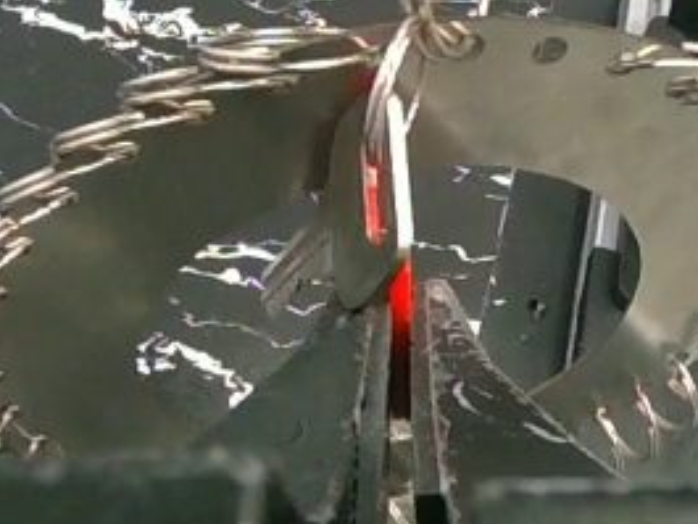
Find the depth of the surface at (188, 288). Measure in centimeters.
41.3

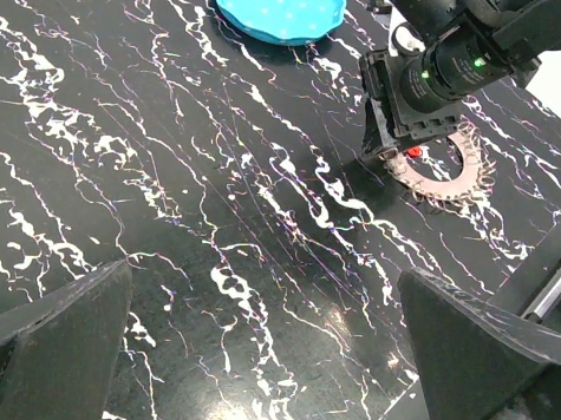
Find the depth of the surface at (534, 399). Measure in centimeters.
7.0

